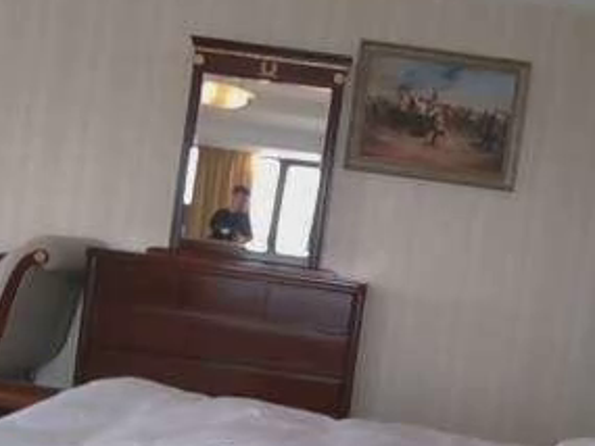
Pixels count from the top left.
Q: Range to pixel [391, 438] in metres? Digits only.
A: 1.67
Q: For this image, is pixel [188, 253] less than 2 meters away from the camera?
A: no
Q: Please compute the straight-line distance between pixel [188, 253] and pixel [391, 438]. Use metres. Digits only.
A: 2.20
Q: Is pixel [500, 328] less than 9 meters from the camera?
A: yes
